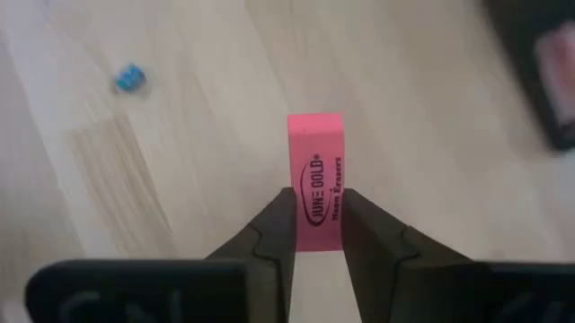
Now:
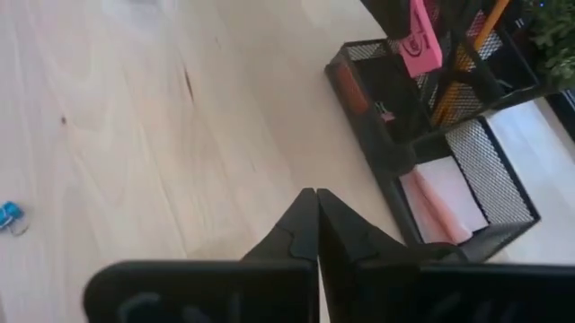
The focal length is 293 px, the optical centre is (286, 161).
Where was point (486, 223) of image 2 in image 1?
out of view
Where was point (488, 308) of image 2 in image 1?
on the gripper
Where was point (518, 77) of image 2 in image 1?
out of view
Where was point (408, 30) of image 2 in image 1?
moved
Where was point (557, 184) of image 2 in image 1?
out of view
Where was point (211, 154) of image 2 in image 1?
[315, 18]
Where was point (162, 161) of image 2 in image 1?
[265, 24]
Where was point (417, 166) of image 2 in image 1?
[567, 29]
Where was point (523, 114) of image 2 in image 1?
out of view
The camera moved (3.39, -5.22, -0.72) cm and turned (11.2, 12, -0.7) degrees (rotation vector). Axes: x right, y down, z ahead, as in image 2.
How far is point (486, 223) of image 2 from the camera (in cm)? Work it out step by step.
In image 1: out of view, so can't triangulate
Depth by eye ≈ 28.1 cm
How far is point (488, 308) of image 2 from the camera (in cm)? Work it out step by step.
In image 1: it moves with the camera, so can't triangulate
Depth by eye ≈ 3.5 cm
